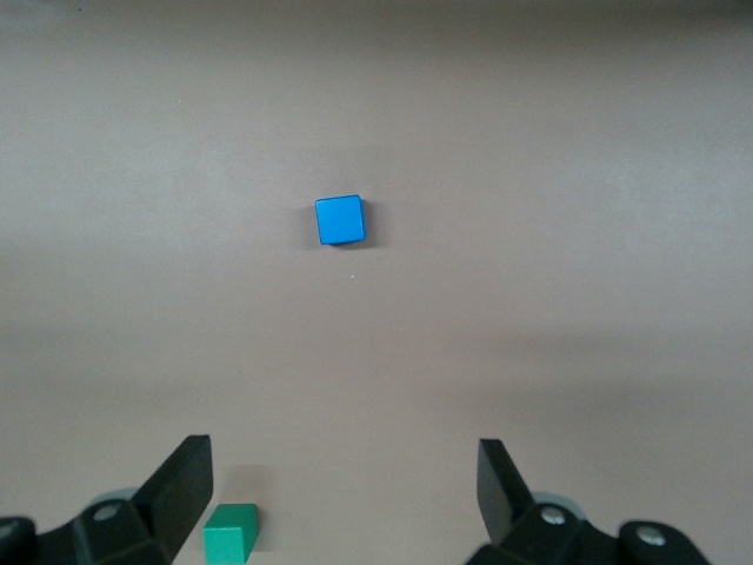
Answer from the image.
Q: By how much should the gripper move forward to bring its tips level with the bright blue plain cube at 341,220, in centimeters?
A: 34.8 cm.
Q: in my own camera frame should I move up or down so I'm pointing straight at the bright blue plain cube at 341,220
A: Up.
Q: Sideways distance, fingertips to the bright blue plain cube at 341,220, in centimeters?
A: 2.7 cm to the left.
